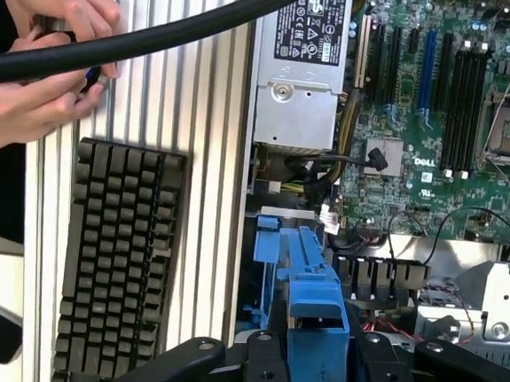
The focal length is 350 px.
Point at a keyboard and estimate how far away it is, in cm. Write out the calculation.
Location: (122, 242)
Edge pixels: (64, 274), (167, 286)
Span in pixels = sqrt((167 - 64)^2 + (286 - 274)^2) = 104 px
Physical span ≈ 12.2 cm
Depth = focal length * physical span / span in pixels = 350 * 12.2 / 104 = 41.1 cm
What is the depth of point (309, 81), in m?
0.27
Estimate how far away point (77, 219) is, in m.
0.41
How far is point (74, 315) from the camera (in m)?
0.43
